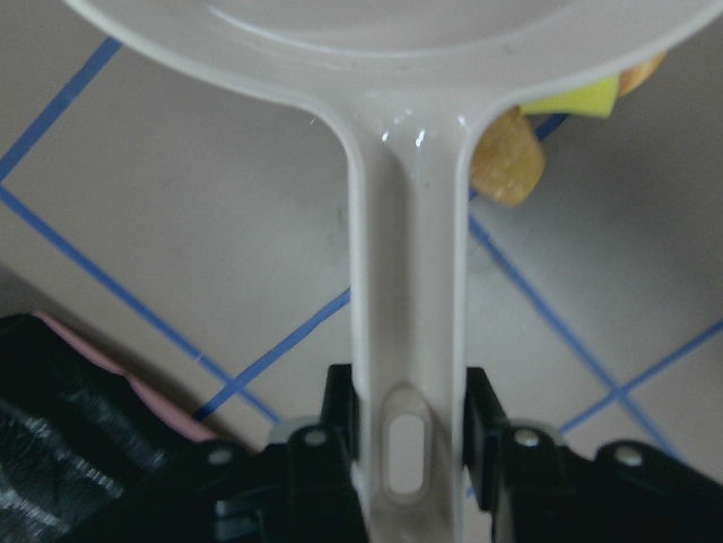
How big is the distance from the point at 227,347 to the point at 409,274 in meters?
0.30

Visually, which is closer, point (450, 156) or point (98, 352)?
point (450, 156)

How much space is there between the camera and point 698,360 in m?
0.44

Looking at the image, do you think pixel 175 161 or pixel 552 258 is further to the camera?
pixel 552 258

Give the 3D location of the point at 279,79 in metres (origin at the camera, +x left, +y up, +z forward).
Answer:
(0.023, 0.051, 0.139)

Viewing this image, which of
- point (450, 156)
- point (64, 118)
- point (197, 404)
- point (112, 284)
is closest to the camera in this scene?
point (450, 156)

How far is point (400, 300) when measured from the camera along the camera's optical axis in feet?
0.48

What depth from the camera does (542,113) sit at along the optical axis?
371mm

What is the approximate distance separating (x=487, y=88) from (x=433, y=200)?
33 mm

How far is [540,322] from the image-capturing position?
1.376 feet

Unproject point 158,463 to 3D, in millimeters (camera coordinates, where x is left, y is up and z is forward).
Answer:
(159, -147, 399)

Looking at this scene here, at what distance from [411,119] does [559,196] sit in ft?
0.93

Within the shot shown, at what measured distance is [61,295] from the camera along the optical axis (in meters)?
0.39

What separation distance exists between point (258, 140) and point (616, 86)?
227mm

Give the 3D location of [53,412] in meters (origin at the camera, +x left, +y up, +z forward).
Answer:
(0.229, -0.104, 0.381)

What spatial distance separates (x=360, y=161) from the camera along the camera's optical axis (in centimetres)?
13.8

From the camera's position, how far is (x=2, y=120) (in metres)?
0.35

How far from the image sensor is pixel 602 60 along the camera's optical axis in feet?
0.45

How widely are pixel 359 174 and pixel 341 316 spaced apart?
0.28 metres

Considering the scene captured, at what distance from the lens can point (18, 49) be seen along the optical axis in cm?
34.3

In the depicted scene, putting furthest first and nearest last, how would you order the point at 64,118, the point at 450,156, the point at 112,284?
the point at 112,284 → the point at 64,118 → the point at 450,156

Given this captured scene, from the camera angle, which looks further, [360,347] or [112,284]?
[112,284]

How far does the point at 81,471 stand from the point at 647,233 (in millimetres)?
461
